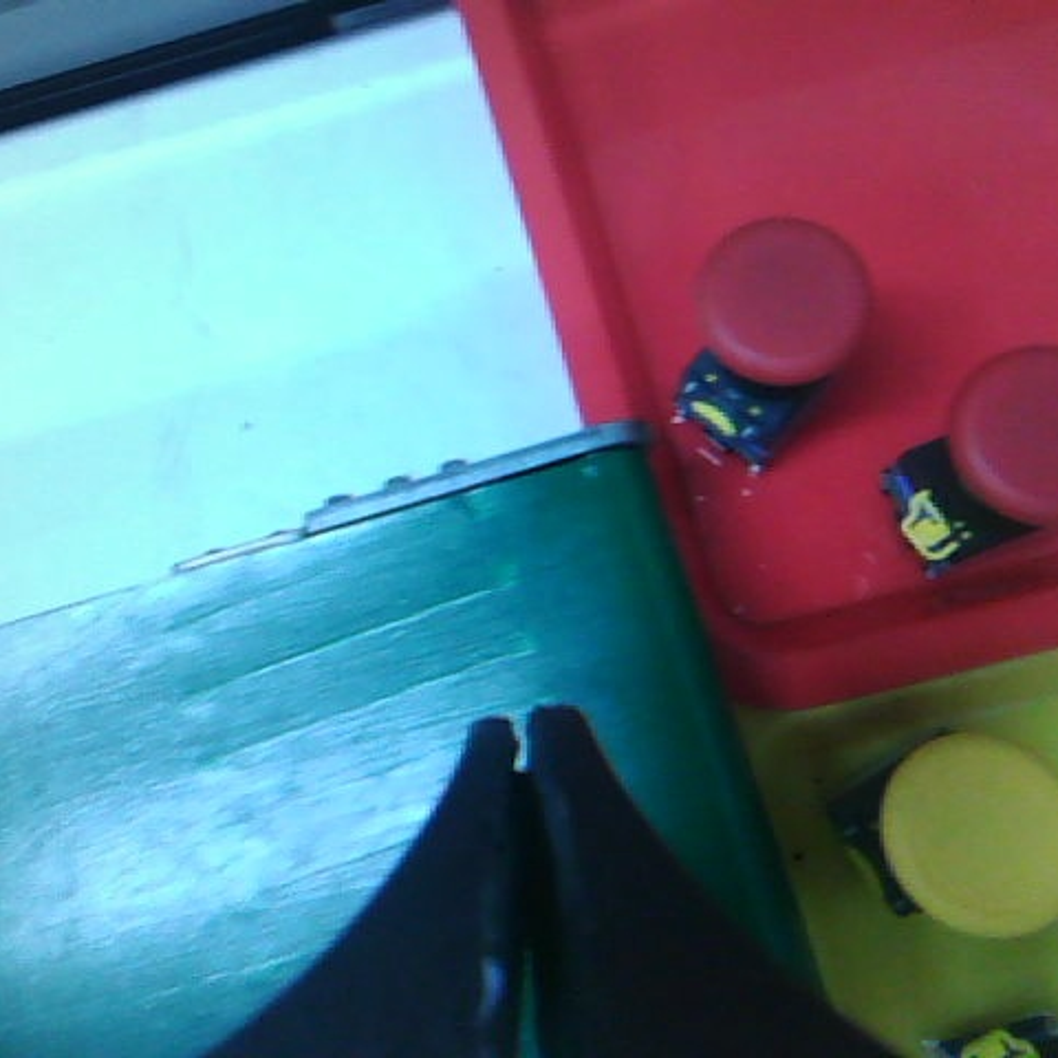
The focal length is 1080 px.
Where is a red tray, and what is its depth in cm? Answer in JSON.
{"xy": [1019, 159], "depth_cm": 31.5}
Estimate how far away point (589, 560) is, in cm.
23.5
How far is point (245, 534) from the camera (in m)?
0.318
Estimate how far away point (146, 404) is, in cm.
32.9
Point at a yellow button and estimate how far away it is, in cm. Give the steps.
Position in the image: (979, 825)
Endpoints: (918, 903), (1049, 772)
Size in the image = sqrt((1049 - 918)**2 + (903 - 772)**2) = 185 px
True size ~ 3.6 cm
Depth = focal length * true size / size in the image = 1080 * 3.6 / 185 = 21.0 cm
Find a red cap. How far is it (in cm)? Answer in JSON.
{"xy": [1048, 424], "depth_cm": 22.3}
